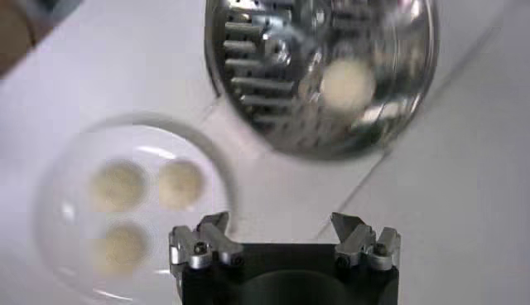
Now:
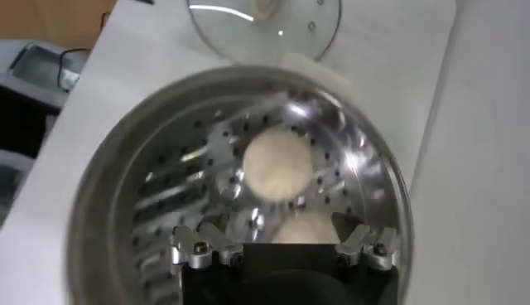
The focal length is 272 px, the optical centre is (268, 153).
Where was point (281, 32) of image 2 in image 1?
out of view
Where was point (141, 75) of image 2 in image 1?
out of view
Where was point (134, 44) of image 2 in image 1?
out of view
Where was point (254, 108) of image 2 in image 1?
out of view
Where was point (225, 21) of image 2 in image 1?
out of view
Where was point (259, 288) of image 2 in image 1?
on the gripper
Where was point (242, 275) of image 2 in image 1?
on the gripper
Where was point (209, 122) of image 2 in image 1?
out of view
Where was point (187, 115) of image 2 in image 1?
out of view
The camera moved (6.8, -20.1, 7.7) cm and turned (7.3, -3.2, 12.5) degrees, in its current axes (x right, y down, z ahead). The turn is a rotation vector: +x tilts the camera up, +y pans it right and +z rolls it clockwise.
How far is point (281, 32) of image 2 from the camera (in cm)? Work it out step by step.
Match in image 1: out of view, so can't triangulate
Depth by eye ≈ 49.8 cm
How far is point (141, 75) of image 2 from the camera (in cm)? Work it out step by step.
Match in image 1: out of view, so can't triangulate
Depth by eye ≈ 44.9 cm
